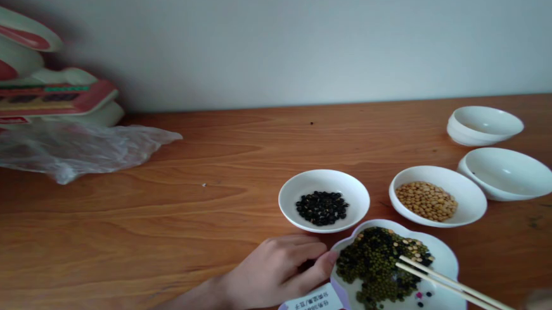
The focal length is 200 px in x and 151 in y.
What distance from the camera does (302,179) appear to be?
274 mm

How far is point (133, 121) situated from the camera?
1.775 feet

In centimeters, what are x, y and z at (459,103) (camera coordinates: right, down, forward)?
(46.7, -17.8, 46.9)

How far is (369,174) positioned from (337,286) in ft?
0.751

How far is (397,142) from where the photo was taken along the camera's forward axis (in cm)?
37.9

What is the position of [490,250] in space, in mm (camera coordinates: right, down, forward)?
(278, 162, 183)

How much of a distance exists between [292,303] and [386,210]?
201 mm

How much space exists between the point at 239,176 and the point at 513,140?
558 millimetres

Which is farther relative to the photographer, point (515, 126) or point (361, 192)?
point (515, 126)

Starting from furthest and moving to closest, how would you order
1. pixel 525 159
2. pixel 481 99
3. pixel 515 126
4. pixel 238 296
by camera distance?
pixel 481 99 → pixel 515 126 → pixel 525 159 → pixel 238 296

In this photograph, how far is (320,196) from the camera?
28.4cm

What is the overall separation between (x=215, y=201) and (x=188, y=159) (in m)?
0.140

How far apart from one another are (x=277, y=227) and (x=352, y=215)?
10.9cm

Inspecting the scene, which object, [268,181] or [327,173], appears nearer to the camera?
[327,173]

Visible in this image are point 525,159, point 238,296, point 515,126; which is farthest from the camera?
point 515,126

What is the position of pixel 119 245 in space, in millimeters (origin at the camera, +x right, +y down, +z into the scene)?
(-215, 169, 289)

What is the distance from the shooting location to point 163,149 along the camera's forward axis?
451 millimetres

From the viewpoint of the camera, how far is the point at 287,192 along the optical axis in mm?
265

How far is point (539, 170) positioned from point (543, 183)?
0.097ft

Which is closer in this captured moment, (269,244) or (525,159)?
(269,244)

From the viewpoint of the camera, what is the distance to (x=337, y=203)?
0.273 m

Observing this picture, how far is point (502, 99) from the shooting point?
0.469 m

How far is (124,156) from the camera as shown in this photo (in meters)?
0.413
